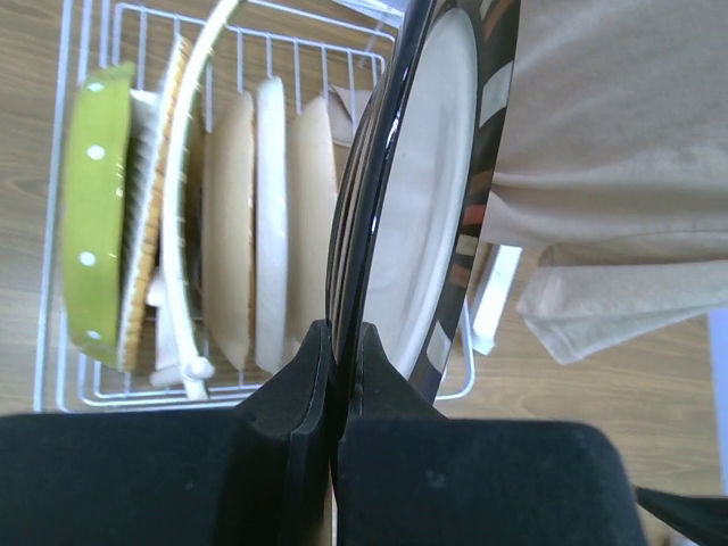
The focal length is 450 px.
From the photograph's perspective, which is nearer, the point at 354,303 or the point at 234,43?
the point at 354,303

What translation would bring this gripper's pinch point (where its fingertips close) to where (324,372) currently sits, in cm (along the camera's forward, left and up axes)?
(-4.9, 0.3, -0.2)

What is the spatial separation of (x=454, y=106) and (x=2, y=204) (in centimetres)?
38.0

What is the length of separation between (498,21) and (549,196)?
193 mm

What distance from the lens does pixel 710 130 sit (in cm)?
24.1

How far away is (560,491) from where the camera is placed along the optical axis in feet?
0.098

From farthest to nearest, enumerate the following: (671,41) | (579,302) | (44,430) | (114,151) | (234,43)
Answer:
1. (234,43)
2. (579,302)
3. (671,41)
4. (114,151)
5. (44,430)

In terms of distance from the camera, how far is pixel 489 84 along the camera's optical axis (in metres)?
0.217

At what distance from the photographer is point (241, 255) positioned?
0.242 m

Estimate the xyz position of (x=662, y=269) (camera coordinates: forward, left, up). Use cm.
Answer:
(26.2, -17.6, 0.6)

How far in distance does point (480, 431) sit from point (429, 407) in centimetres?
4.8

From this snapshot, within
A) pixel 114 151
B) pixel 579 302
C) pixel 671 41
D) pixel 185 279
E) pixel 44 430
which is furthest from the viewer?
pixel 579 302

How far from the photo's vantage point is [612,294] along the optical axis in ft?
0.925

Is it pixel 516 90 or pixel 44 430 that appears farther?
pixel 516 90

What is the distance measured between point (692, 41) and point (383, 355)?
26.0cm

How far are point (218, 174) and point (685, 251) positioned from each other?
0.275 meters

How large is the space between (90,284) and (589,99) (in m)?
0.328

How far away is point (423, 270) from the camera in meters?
0.230

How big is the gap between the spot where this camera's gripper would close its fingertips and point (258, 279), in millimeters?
108

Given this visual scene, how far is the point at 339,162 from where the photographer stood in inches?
19.41

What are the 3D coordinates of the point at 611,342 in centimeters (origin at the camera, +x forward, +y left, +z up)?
(33.2, -18.3, -4.8)

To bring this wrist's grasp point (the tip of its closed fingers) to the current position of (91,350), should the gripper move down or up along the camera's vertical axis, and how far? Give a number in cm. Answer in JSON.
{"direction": "down", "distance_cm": 2.3}

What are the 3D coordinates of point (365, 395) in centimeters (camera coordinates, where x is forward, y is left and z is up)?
(8.6, 0.0, -2.3)

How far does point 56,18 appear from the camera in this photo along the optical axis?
0.410 m

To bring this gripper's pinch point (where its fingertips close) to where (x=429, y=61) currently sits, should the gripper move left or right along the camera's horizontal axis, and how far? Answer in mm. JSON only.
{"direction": "right", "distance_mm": 29}

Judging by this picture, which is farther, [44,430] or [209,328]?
[209,328]

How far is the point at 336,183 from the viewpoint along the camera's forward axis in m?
0.256
